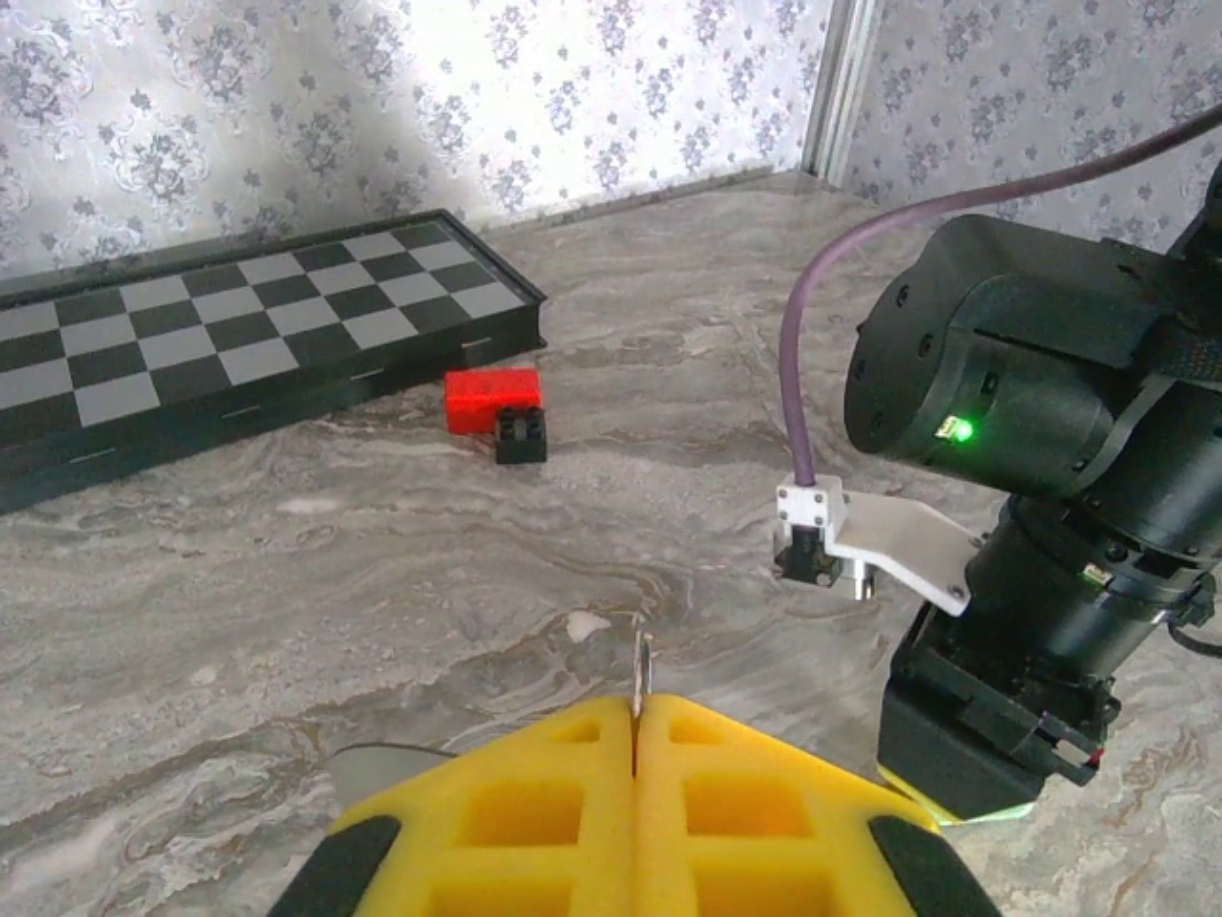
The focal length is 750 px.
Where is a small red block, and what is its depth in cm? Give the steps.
Position in the image: (478, 392)
Opposite edges: (445, 404), (540, 397)
Apparent span = sqrt((540 - 445)^2 + (404 - 397)^2) = 95 px
Actual span ≈ 6.0 cm
Depth = focal length * actual span / apparent span = 750 * 6.0 / 95 = 47.4 cm
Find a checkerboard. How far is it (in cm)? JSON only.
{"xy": [249, 329], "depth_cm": 49.2}
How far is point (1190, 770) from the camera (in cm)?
33.5
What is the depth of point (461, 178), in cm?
68.9
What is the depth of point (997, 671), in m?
0.24
